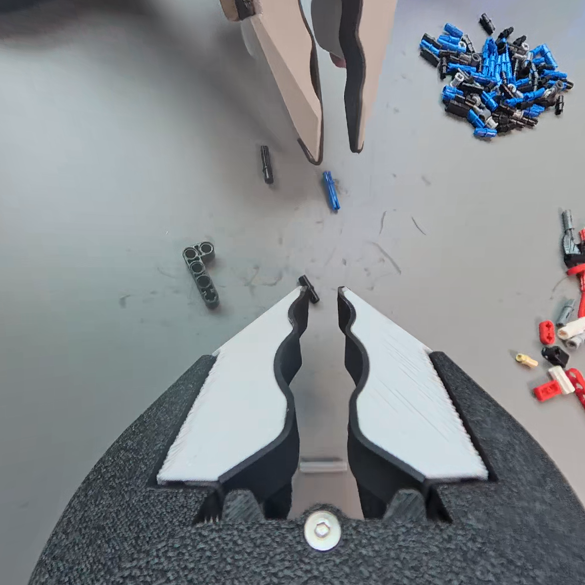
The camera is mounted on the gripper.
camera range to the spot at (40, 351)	15.2 centimeters
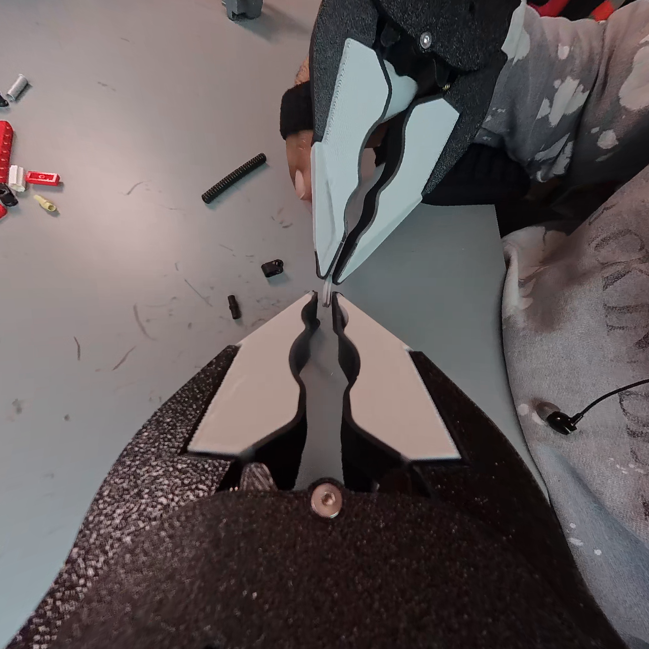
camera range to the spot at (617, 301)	18.3 centimeters
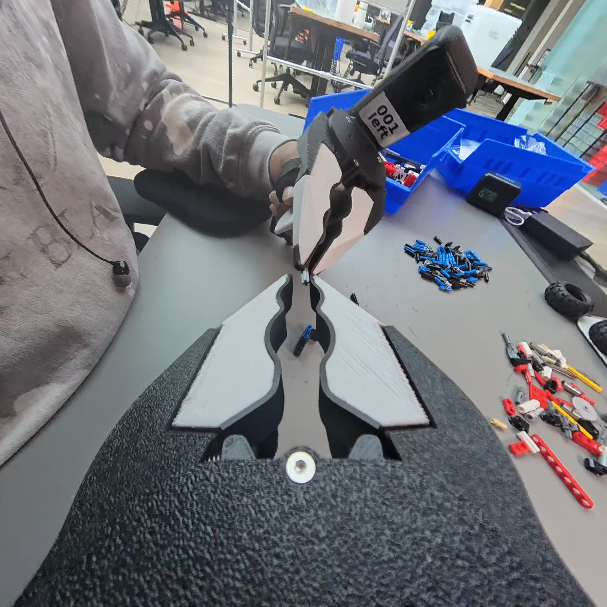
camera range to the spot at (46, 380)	17.0 centimeters
